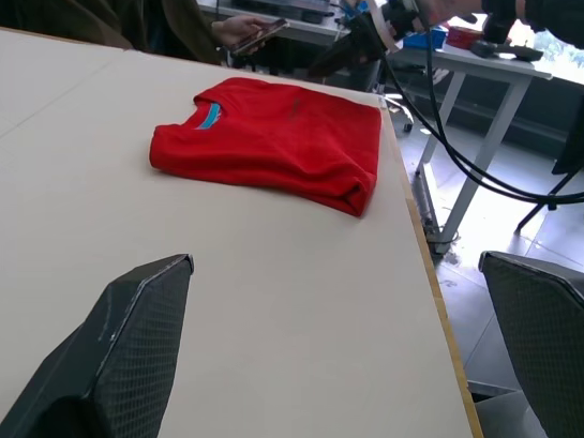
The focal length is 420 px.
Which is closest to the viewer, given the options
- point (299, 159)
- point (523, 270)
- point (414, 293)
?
point (523, 270)

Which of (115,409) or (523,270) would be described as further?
(523,270)

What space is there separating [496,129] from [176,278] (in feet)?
3.972

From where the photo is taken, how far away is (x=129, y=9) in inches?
35.17

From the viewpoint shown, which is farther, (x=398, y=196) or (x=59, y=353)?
(x=398, y=196)

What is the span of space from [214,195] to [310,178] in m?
0.087

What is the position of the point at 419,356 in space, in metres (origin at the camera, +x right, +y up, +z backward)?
(0.076, -0.082, -0.249)

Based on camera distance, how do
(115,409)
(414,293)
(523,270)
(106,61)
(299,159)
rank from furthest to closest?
1. (106,61)
2. (299,159)
3. (414,293)
4. (523,270)
5. (115,409)

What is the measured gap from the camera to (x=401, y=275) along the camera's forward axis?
31.0 centimetres

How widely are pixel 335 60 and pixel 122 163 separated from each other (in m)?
0.297

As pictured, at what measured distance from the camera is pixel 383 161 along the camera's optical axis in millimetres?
463

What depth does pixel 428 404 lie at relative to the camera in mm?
222

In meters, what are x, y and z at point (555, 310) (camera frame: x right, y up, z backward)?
(0.047, -0.016, -0.073)

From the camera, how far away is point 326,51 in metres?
0.538

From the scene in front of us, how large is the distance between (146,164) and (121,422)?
351 millimetres

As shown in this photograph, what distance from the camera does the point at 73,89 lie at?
1.686ft

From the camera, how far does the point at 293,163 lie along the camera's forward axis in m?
0.390

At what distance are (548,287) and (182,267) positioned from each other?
2.90 inches

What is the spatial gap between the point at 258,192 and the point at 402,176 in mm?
161

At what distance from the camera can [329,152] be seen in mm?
417

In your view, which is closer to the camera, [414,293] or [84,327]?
[84,327]

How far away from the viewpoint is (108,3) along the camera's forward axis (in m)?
0.860

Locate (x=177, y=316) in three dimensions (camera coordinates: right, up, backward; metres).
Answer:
(-0.024, -0.021, -0.089)
